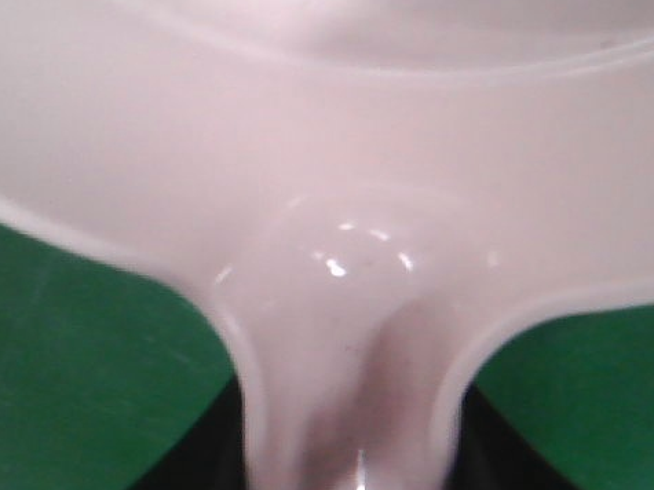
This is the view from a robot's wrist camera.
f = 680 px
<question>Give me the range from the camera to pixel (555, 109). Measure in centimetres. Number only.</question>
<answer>11.1</answer>
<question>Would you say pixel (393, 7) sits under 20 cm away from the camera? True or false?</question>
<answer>true</answer>
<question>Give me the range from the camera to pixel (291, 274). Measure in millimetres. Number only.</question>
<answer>106</answer>
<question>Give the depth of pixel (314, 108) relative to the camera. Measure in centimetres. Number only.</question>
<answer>11.6</answer>
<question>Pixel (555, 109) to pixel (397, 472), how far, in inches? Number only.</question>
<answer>2.5</answer>
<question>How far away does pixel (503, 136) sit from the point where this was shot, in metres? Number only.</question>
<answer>0.112</answer>
